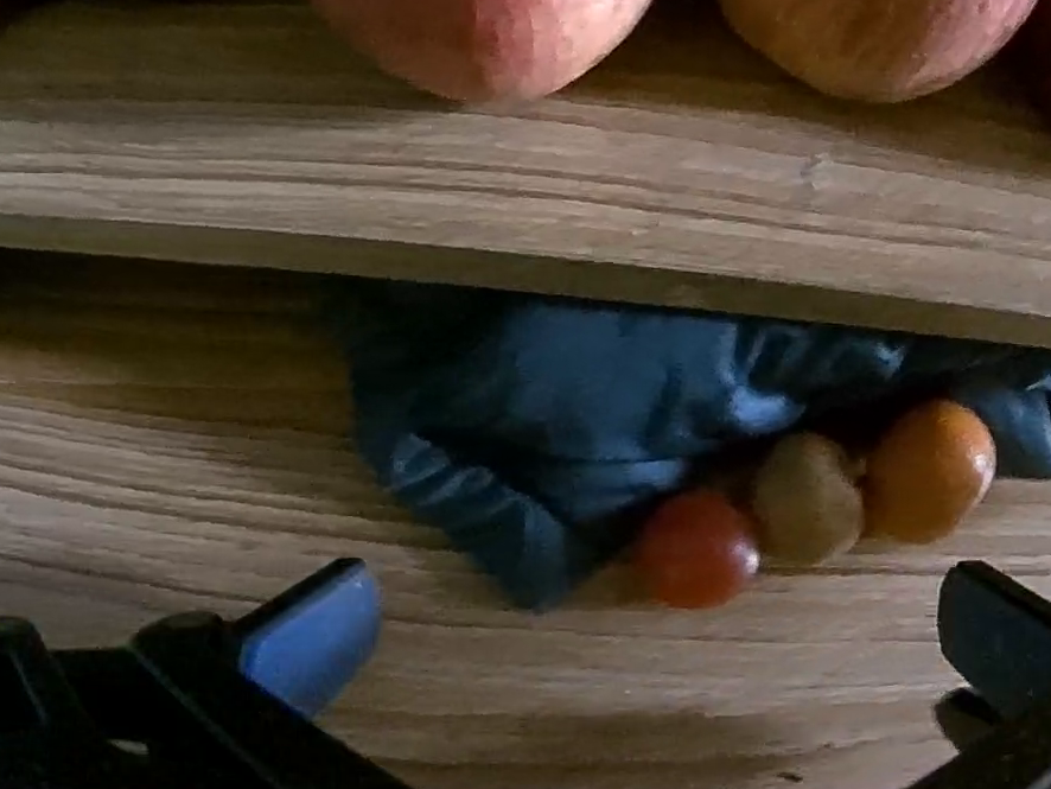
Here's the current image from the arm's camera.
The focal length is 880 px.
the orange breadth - 3 centimetres.
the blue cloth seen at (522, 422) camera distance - 16 centimetres.
